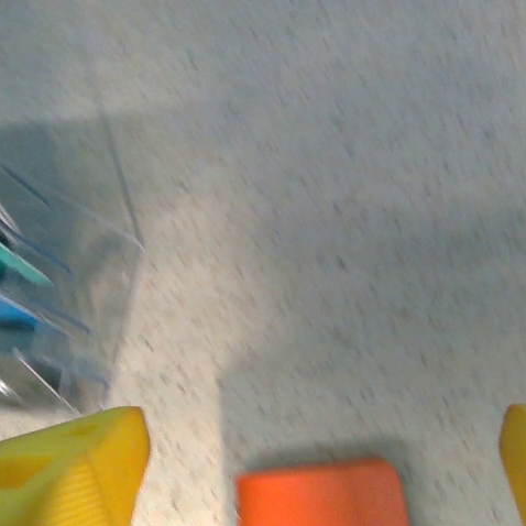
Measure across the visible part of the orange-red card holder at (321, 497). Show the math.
True size ~ 7.2 cm
Edge pixels: (236, 492), (404, 492)
Size in pixels = 404 - 236 = 168 px
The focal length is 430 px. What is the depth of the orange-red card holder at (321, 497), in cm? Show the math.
Distance = focal length * true size / size in pixels = 430 * 7.2 / 168 = 18.4 cm
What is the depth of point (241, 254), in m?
0.238
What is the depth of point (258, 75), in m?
0.277
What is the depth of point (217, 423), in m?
0.212
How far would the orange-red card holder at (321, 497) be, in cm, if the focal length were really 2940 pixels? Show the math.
Distance = focal length * true size / size in pixels = 2940 * 7.2 / 168 = 126.0 cm
